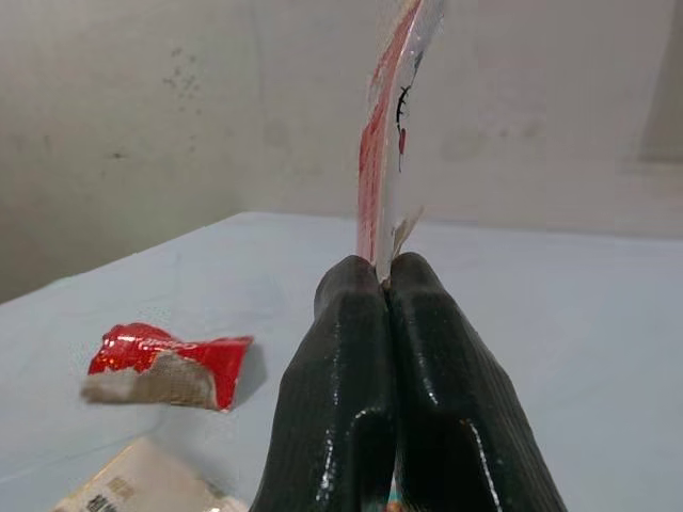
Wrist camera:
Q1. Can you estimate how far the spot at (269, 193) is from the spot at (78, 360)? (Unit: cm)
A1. Roughly 55.4 cm in a straight line.

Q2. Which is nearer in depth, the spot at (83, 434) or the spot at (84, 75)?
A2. The spot at (83, 434), I think.

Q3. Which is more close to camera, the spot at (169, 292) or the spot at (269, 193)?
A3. That's the spot at (169, 292).

